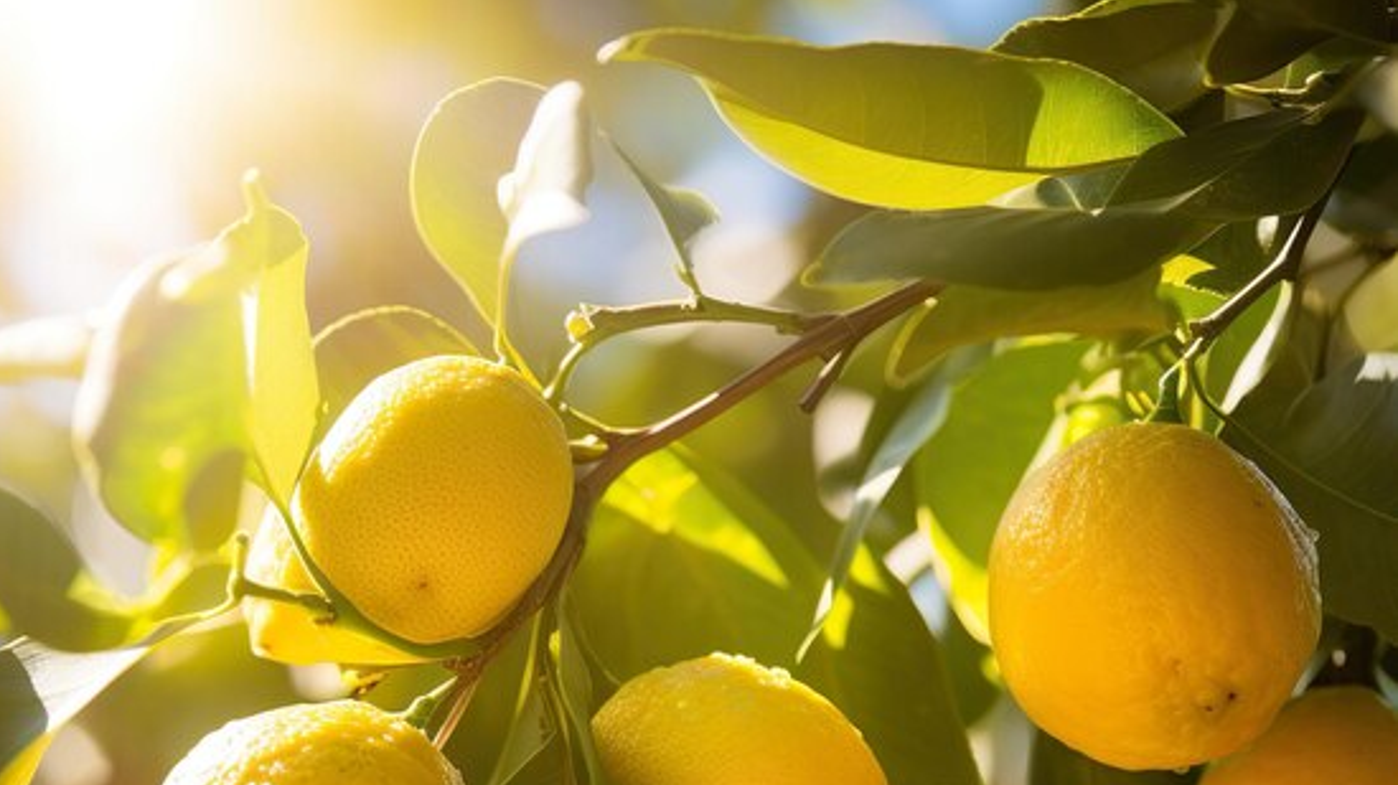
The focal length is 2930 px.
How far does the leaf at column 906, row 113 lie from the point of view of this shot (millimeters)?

~553 mm

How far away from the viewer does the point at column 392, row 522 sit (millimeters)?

~544 mm

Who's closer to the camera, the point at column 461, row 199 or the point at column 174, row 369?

the point at column 174, row 369

